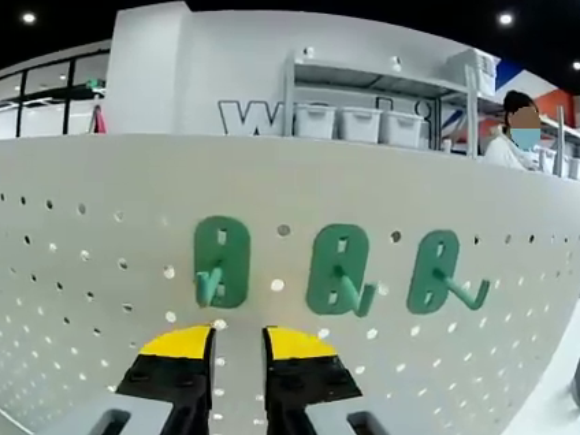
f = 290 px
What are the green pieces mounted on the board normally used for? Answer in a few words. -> Hanging things up
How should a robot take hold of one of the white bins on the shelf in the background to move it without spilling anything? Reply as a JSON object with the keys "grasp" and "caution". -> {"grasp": "hold it firmly by the rim or by opposite sides", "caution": "keep it level and move it slowly"}
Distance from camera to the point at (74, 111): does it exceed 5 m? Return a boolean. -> False
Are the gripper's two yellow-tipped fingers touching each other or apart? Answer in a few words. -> Apart
